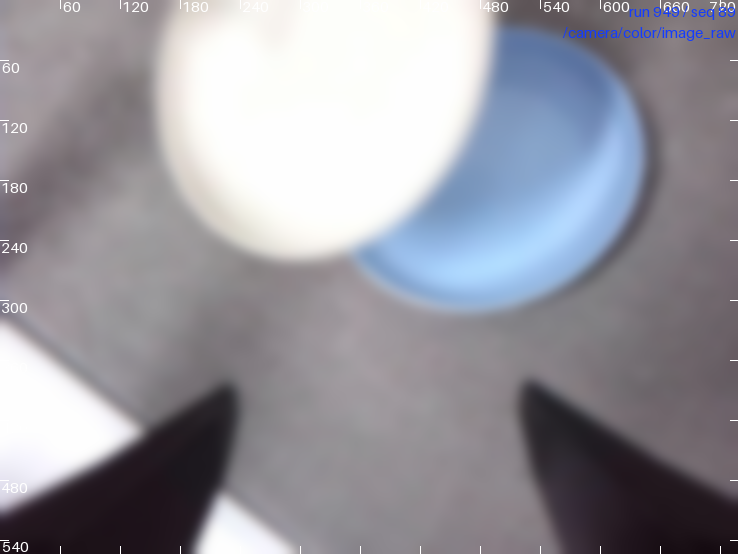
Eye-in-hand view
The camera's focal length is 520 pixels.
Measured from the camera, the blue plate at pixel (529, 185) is 34.3 centimeters away.
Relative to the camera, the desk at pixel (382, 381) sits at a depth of 33.9 centimeters.
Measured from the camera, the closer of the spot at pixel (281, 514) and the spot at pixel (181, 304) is the spot at pixel (281, 514).
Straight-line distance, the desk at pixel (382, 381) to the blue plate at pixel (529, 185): 16.1 centimeters.
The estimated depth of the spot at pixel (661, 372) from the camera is 29.3 centimeters.
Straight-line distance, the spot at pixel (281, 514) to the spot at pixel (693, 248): 30.0 centimeters.
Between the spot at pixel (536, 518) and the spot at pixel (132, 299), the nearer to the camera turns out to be the spot at pixel (536, 518).
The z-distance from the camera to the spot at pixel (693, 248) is 30.6 centimeters.
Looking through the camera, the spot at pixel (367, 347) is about 34.9 centimeters away.
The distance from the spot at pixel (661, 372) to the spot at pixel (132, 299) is 37.8 centimeters.
